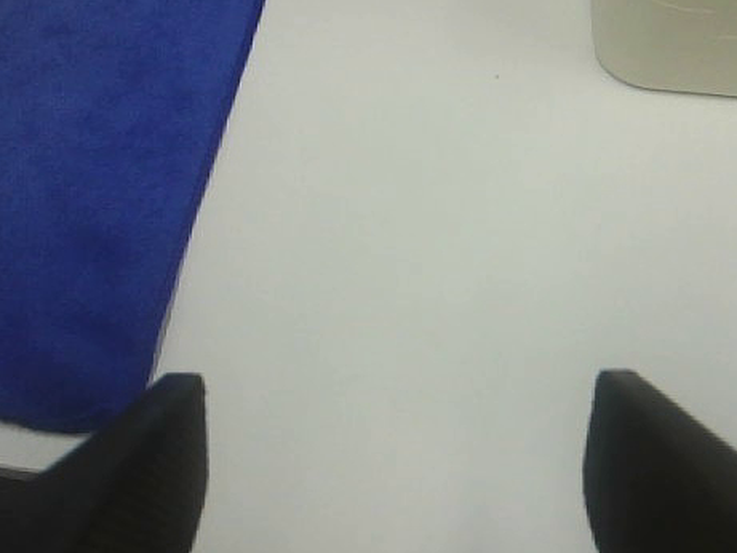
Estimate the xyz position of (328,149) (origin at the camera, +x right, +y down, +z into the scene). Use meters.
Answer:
(-0.020, -0.063, 0.396)

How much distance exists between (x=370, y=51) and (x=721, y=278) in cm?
21.2

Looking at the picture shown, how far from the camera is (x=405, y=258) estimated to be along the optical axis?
1.201 feet

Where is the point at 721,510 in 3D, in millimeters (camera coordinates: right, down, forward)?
(35, 23, 81)

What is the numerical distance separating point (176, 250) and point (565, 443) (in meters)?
0.192

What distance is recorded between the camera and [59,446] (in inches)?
13.37

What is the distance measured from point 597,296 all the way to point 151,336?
19.7 centimetres

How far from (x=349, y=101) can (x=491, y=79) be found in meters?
0.077

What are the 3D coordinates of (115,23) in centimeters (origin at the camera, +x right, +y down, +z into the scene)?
(-14.2, -14.3, 44.9)

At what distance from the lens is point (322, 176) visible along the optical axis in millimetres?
389

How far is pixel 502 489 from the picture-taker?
31.7 cm

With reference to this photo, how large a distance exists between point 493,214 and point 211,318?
137 millimetres

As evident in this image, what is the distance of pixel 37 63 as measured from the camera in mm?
434

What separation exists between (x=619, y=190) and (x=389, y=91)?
0.418 ft

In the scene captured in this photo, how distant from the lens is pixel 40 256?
0.375 m

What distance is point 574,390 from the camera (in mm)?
335

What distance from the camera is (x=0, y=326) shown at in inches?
14.17

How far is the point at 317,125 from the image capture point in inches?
15.90
